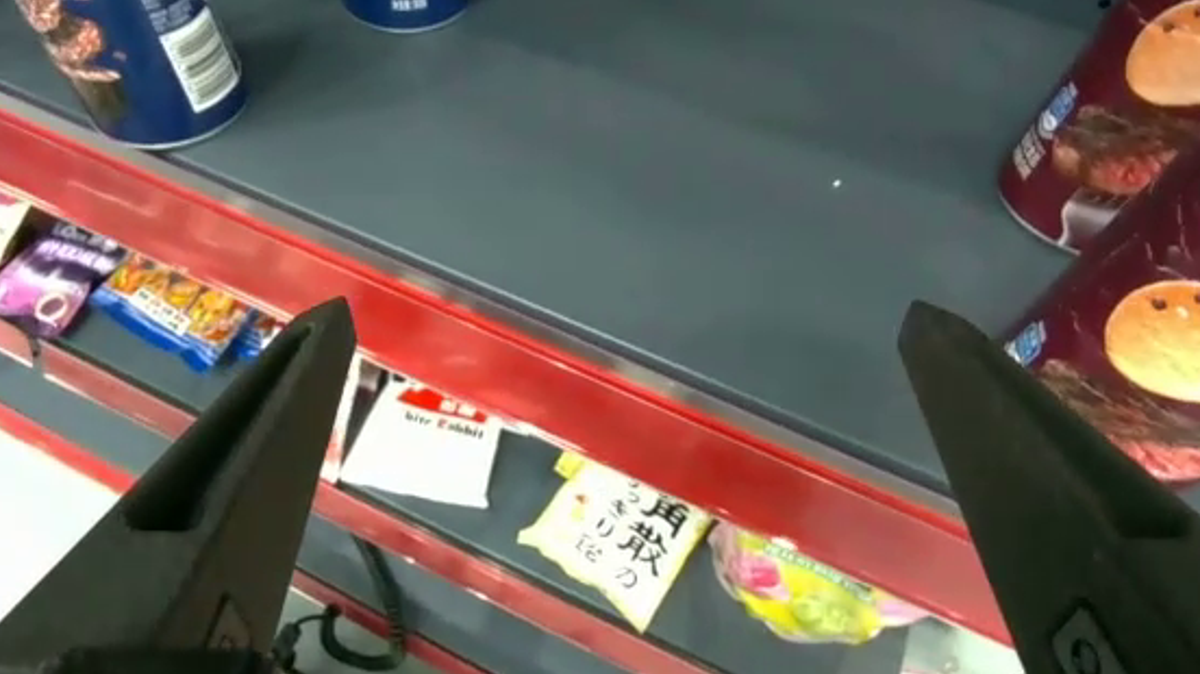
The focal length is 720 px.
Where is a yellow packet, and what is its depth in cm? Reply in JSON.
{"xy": [627, 538], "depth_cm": 61.1}
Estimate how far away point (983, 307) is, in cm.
27.2
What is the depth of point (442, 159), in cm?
30.1
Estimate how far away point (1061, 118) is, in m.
0.262
